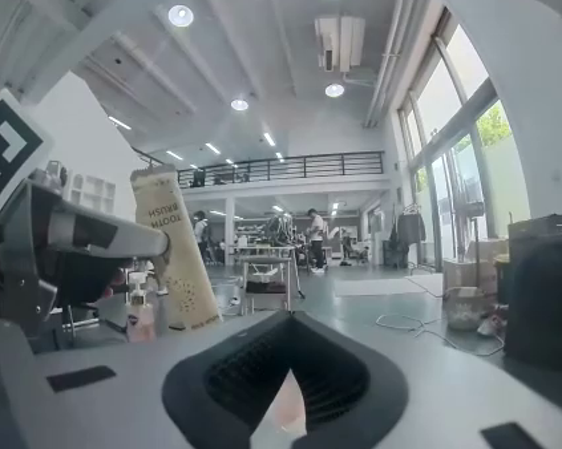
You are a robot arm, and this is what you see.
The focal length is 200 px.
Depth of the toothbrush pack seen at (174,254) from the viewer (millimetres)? 191 mm
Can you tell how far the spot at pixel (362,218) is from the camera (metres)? 6.813 m
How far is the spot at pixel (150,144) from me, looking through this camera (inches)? 288.4 in
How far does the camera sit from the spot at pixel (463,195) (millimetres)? 2526 mm
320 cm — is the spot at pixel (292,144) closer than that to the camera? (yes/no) no
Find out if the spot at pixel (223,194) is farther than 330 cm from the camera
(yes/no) yes
